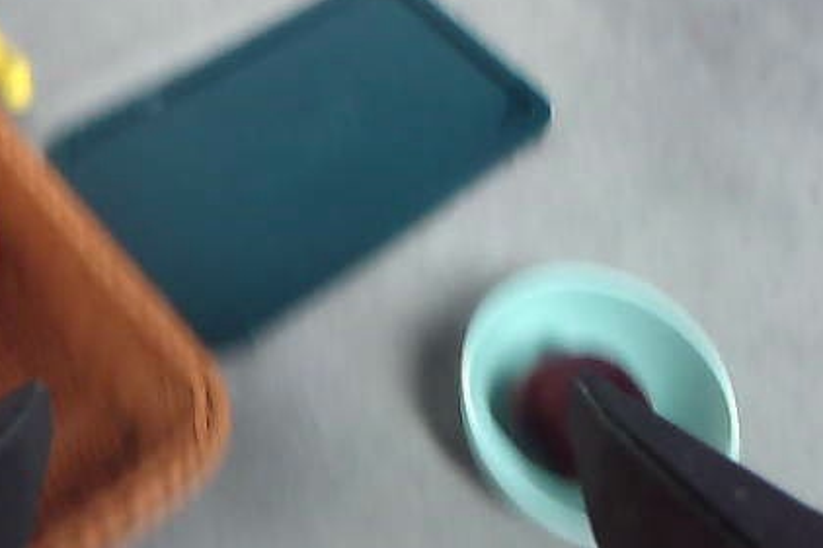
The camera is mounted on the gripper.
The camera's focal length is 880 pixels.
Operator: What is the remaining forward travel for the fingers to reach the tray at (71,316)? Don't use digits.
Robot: Twenty-five centimetres.
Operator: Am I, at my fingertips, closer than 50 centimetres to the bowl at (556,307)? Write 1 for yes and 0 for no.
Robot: 1
